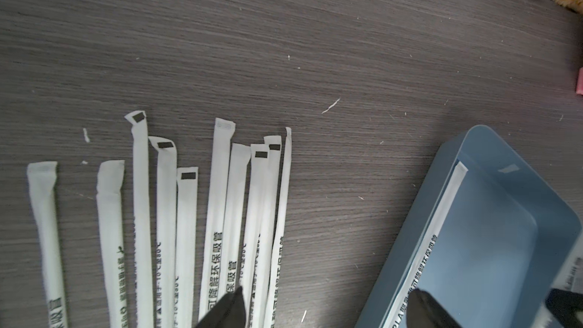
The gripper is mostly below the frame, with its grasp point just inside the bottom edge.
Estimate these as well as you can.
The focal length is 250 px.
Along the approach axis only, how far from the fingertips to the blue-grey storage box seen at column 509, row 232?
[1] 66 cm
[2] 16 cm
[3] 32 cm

[2] 16 cm

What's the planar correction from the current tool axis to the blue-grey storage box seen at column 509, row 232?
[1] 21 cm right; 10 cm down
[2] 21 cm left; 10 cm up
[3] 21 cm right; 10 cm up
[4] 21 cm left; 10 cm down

[1] 21 cm right; 10 cm down

